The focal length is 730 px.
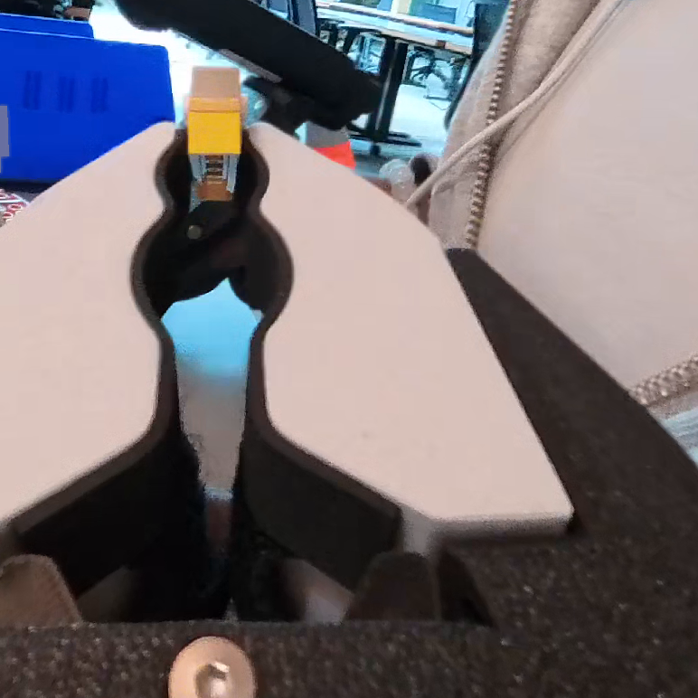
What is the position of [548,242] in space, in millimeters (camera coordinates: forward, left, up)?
(258, -63, 39)

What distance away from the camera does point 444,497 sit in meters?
0.073

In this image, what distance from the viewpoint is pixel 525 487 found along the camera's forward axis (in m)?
0.075

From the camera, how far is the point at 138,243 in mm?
92

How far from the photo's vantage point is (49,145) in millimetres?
462

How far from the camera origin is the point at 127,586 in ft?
0.686

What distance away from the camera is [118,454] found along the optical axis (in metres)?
0.071

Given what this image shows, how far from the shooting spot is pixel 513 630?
0.065 meters

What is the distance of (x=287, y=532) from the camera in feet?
0.268

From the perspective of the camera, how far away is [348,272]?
93mm
